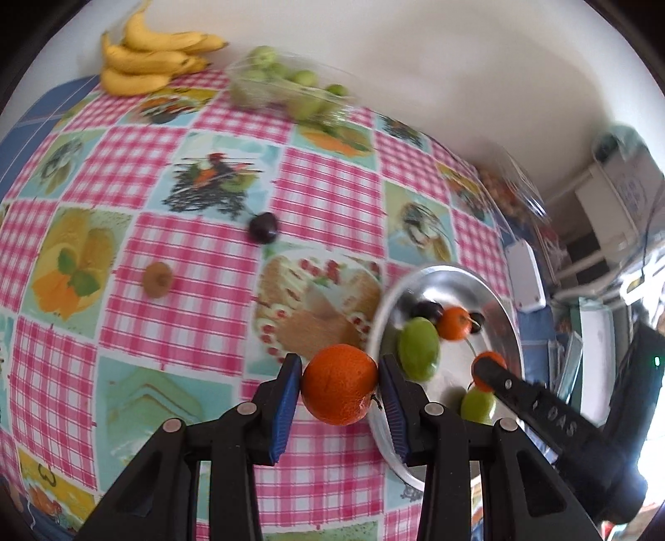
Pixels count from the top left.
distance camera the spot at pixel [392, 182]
29.8cm
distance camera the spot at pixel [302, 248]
22.0cm
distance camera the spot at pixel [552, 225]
49.2cm
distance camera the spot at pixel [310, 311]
20.4cm
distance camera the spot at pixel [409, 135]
37.3cm
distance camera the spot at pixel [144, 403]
12.9cm
